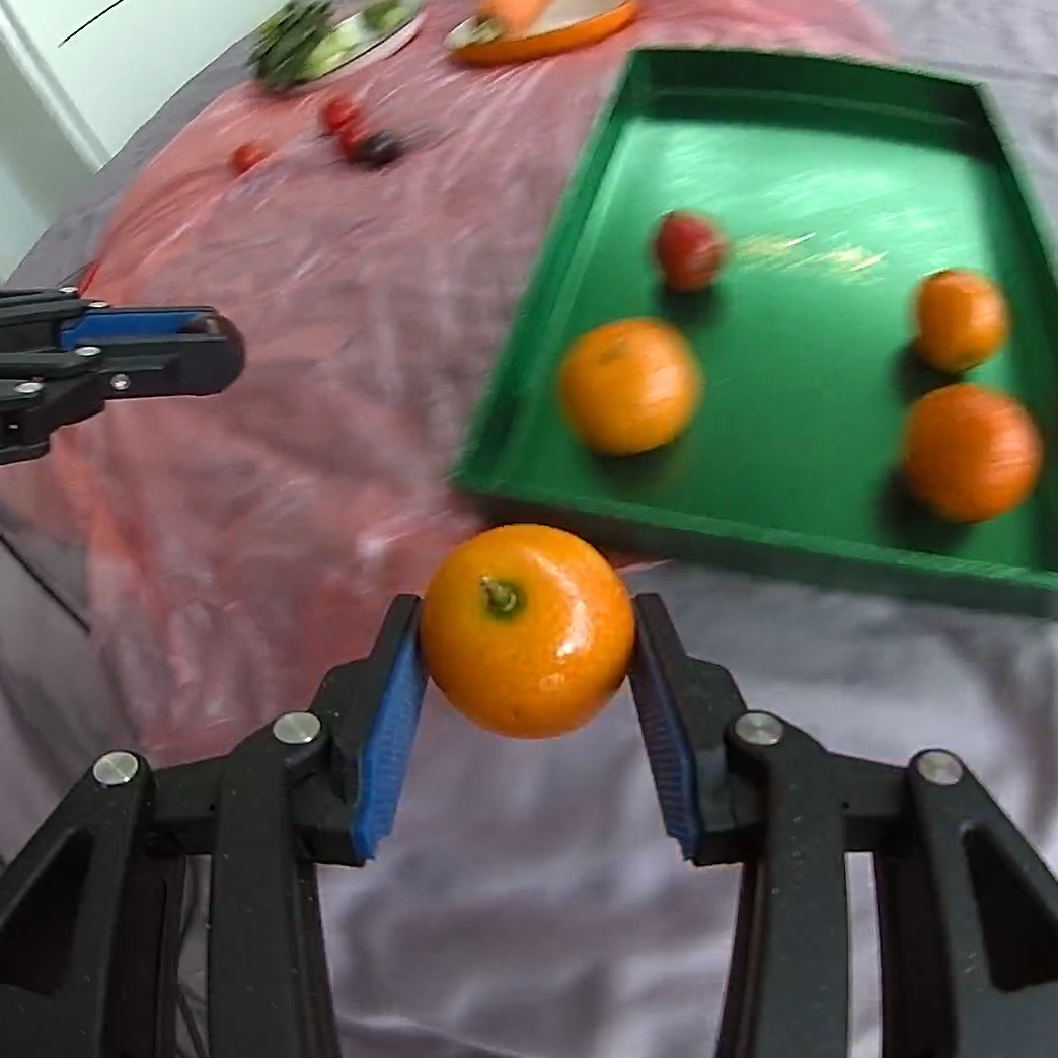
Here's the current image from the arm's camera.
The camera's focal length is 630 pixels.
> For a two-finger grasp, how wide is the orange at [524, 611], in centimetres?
It's about 3.9 centimetres across.
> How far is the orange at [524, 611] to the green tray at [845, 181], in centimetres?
~28.1 centimetres
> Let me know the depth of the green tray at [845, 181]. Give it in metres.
I'd estimate 0.265 metres.
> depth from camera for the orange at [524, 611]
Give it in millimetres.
That's 100 millimetres.
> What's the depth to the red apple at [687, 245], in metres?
That's 0.233 metres.
